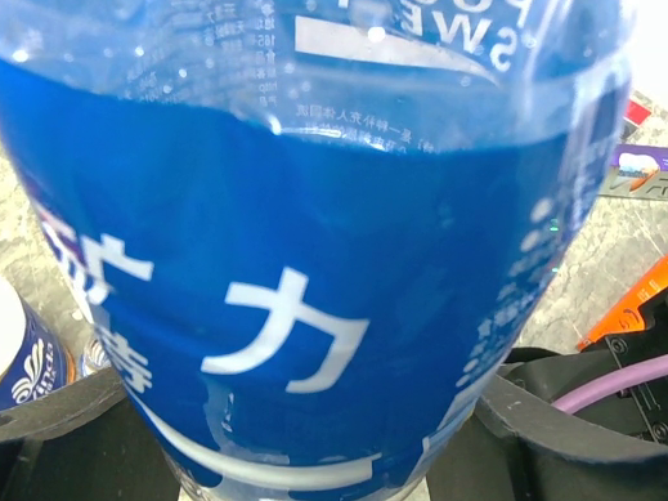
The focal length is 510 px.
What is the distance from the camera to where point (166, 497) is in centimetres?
11.2

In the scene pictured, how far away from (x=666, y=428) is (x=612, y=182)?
45.6 cm

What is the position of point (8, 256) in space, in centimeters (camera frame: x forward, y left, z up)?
(46.9, 30.8, -0.6)

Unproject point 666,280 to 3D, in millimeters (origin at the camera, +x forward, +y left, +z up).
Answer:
(516, -342, -31)

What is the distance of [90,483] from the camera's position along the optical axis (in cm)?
7.9

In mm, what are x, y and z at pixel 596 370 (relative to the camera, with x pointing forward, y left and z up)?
(212, -112, -51)

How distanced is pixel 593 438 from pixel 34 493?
7.7cm

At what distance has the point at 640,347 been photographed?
22.2 cm

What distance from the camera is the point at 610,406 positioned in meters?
0.20

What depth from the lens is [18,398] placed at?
0.34 m

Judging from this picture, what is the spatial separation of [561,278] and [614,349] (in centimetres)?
33.2

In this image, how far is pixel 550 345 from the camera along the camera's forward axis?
0.48m

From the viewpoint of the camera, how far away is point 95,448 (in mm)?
81

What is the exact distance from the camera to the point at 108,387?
97 mm

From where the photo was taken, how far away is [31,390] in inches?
13.66

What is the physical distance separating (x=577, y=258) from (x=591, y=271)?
2.0 cm
